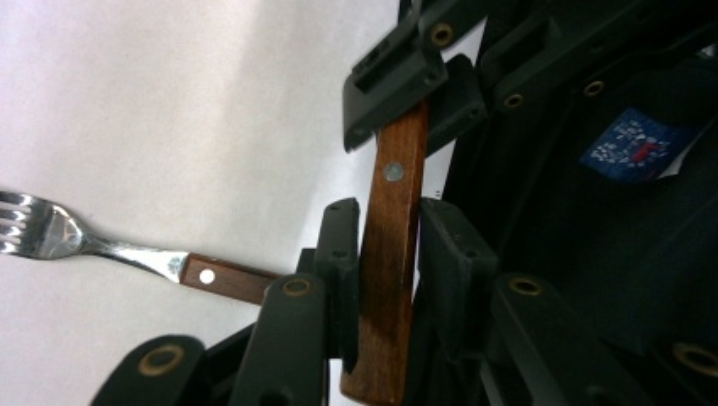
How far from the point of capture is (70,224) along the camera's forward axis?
15.0cm

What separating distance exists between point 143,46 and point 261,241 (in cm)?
9.8

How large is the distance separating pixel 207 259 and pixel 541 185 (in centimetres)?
18.9

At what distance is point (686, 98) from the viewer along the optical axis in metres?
0.210

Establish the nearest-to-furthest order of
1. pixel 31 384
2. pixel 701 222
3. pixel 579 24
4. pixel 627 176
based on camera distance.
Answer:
pixel 579 24
pixel 31 384
pixel 701 222
pixel 627 176

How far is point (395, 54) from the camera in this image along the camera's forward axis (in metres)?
0.104

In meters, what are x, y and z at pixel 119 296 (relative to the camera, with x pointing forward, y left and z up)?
(0.153, 0.100, -0.039)

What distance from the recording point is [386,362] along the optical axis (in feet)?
0.272

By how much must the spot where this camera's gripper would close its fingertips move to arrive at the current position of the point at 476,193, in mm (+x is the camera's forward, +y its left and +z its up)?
(112, -63, 13)

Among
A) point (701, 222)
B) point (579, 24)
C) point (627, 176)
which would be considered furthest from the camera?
point (627, 176)

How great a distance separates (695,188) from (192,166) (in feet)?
0.797

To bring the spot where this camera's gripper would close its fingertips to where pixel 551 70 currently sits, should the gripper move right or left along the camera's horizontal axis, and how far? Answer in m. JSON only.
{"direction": "right", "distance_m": 0.042}

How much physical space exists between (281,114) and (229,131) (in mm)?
24

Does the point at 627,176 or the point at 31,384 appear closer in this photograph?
the point at 31,384

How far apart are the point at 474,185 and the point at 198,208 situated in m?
0.155

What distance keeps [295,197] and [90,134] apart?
0.089 meters

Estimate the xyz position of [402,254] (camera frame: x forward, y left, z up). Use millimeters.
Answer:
(89, -11, -12)

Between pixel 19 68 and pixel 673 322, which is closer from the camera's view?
pixel 19 68

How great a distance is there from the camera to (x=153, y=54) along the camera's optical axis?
0.157m

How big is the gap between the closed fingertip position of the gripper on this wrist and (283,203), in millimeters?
66

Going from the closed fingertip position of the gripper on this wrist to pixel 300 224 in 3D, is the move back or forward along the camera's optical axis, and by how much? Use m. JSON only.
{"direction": "forward", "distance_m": 0.050}

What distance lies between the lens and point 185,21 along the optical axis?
0.159m

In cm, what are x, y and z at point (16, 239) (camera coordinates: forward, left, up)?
(14.7, 13.8, -1.5)

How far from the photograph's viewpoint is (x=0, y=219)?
146 mm

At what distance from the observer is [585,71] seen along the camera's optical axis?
0.105m

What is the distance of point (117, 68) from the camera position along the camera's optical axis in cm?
15.5

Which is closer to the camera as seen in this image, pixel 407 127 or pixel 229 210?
pixel 407 127
